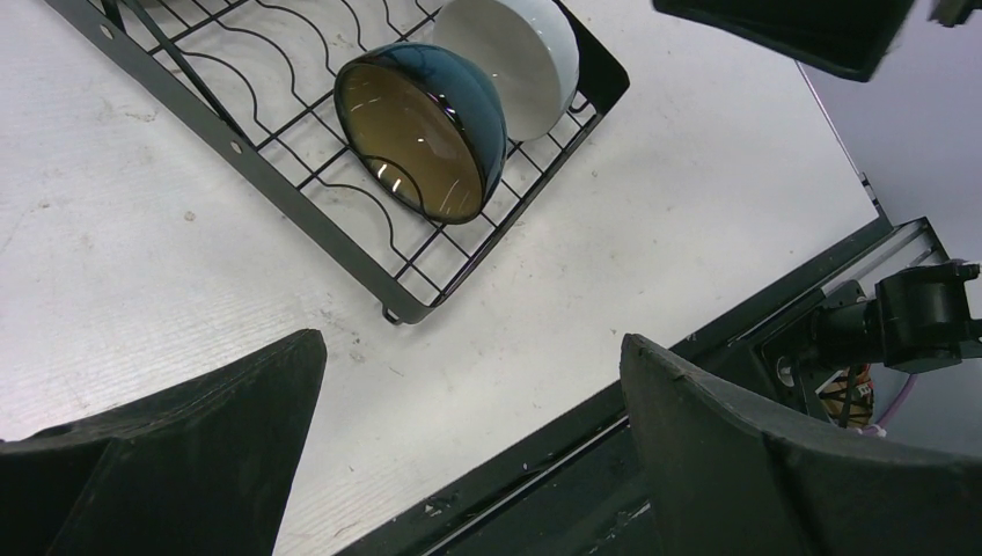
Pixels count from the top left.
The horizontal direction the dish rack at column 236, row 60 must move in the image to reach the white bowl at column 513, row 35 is right.
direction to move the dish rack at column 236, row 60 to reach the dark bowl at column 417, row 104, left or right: right
